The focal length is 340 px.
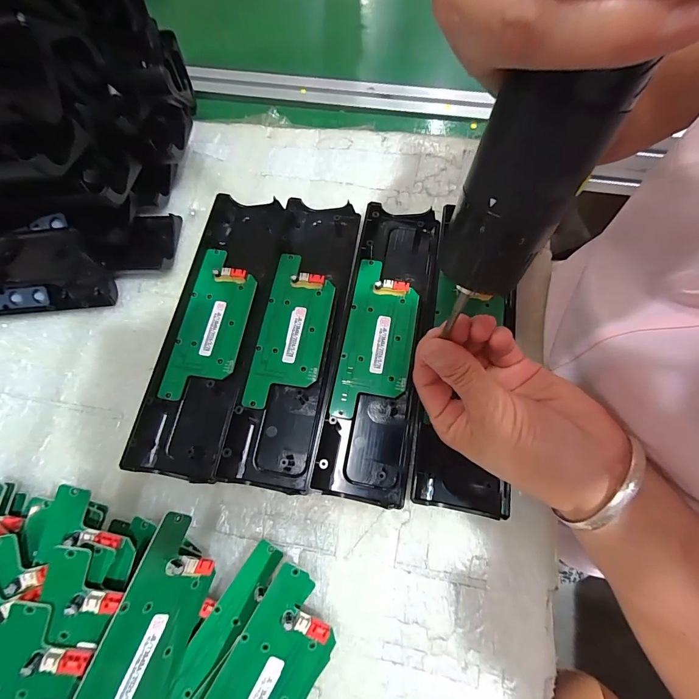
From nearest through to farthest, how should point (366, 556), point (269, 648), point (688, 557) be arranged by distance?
point (688, 557) < point (269, 648) < point (366, 556)

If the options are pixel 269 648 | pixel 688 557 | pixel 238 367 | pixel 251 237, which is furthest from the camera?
pixel 251 237

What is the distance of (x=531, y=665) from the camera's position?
0.699 ft

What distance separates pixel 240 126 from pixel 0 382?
1.108ft

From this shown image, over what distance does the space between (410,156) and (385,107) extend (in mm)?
87

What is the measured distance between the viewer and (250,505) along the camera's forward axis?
0.252m

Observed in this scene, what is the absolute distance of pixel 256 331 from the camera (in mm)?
289

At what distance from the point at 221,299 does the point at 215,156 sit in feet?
0.584

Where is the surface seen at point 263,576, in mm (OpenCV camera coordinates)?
(-57, 150, 228)

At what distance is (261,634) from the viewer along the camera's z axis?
0.205 metres

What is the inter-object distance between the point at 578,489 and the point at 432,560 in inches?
4.77

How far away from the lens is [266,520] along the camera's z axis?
0.248 meters

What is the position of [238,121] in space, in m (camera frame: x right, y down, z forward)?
(-0.126, -0.261, 0.394)

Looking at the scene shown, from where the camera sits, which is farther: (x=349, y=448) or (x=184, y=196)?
(x=184, y=196)

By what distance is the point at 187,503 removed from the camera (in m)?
0.254

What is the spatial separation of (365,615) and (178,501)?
0.505 feet

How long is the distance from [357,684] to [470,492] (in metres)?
0.138

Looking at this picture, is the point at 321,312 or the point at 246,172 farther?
the point at 246,172

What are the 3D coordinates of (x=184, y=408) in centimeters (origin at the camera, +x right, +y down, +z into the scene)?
(-13.1, 4.7, 27.4)

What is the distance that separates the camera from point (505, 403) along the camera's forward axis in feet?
0.559

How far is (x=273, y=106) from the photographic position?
0.396 meters

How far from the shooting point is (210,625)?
21.6cm

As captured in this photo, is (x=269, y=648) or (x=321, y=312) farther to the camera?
(x=321, y=312)
